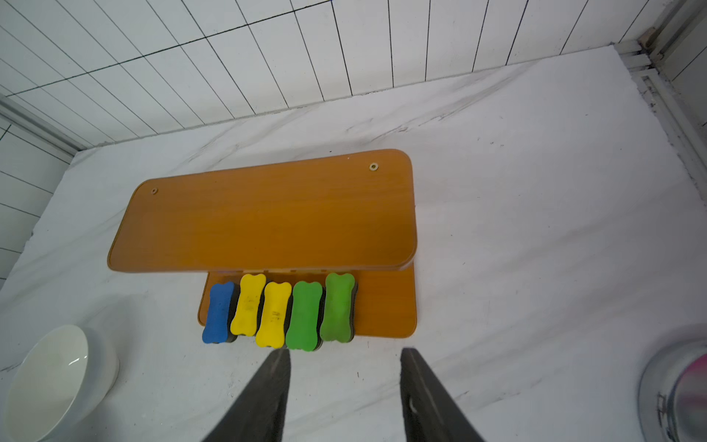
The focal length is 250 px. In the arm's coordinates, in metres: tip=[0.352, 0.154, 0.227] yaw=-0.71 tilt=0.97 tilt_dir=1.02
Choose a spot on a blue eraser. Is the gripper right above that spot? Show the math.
Blue eraser: at (217, 333)
Spot straight below the gripper: (388, 362)
Offset right in the image: about -0.209 m
Offset up in the image: about 0.028 m
Image right, in the arm's axes = (cos(yaw), sin(yaw)) = (cos(-0.71), sin(-0.71)) = (0.758, -0.652)
Image up, in the arm's axes = (-sin(yaw), cos(yaw)) = (0.652, 0.758)
Move = offset right * image right + offset up * image up = -0.209 * (0.758, -0.652) + 0.028 * (0.652, 0.758) = (-0.140, 0.157) m
New position = tip + move = (0.352, 0.154) + (-0.140, 0.157) = (0.212, 0.311) m
Length of the move = sqrt((-0.140)^2 + 0.157^2) = 0.210 m
Lined up (within 0.02 m)? 0.210 >= 0.02, so no
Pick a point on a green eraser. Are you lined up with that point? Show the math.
Green eraser: at (337, 324)
Spot straight below the gripper: (388, 362)
Offset right in the image: about -0.052 m
Offset up in the image: about 0.034 m
Image right, in the arm's axes = (cos(yaw), sin(yaw)) = (cos(-0.71), sin(-0.71)) = (0.758, -0.652)
Image up, in the arm's axes = (-sin(yaw), cos(yaw)) = (0.652, 0.758)
Move = offset right * image right + offset up * image up = -0.052 * (0.758, -0.652) + 0.034 * (0.652, 0.758) = (-0.017, 0.060) m
New position = tip + move = (0.352, 0.154) + (-0.017, 0.060) = (0.335, 0.214) m
Length of the move = sqrt((-0.017)^2 + 0.060^2) = 0.062 m
Lined up (within 0.02 m)? 0.062 >= 0.02, so no
